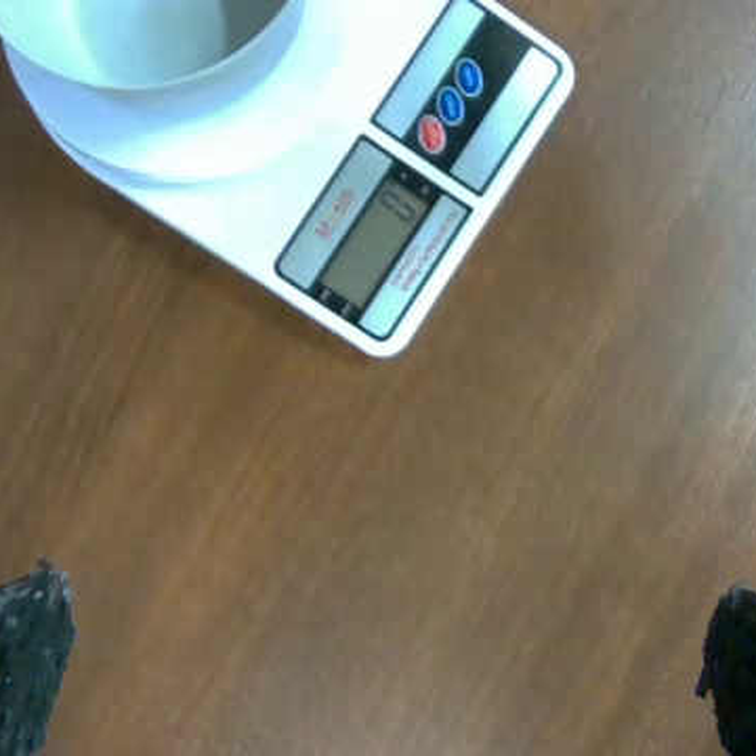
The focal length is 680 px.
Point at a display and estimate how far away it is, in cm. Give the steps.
Pixel: (368, 253)
Opposite edges: (341, 294), (409, 191)
Size in pixels = sqrt((409 - 341)^2 + (294 - 191)^2) = 123 px
True size ≈ 5.2 cm
Distance = focal length * true size / size in pixels = 680 * 5.2 / 123 = 28.7 cm
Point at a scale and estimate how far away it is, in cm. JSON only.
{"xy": [326, 164], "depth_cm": 28.0}
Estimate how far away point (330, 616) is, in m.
0.289
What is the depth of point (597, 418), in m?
0.293
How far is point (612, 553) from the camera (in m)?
0.289
